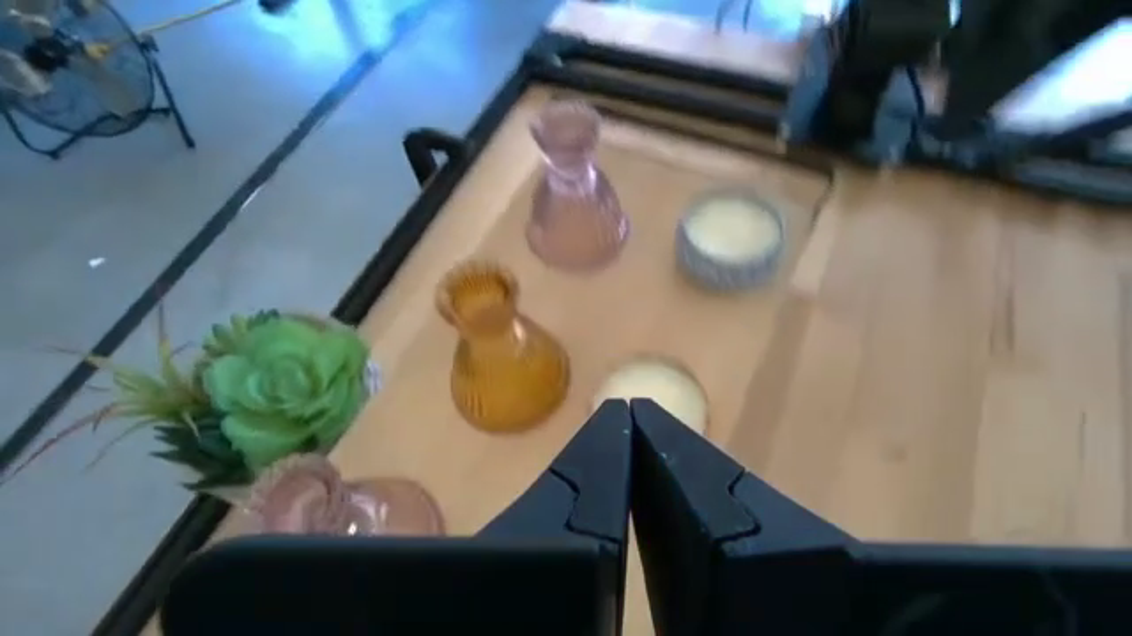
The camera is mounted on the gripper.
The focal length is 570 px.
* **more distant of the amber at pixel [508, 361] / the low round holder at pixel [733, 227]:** low round holder
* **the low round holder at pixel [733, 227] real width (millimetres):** 61
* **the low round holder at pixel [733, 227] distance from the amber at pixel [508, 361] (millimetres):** 158
